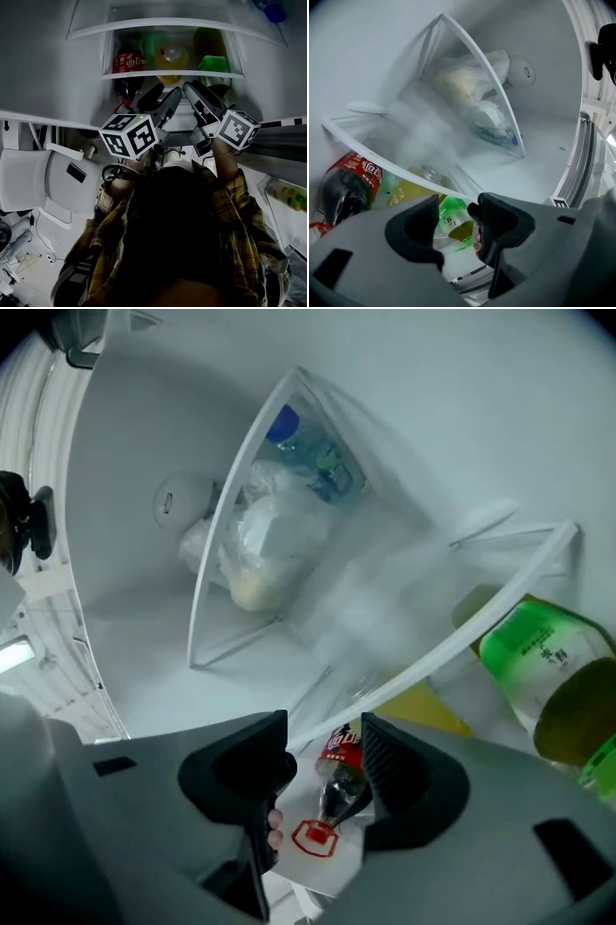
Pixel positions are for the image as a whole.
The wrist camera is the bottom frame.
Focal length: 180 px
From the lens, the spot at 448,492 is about 0.129 m away.
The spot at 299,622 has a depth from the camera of 0.487 m.
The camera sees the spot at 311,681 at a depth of 0.434 m.
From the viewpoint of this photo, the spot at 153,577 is 0.306 m away.
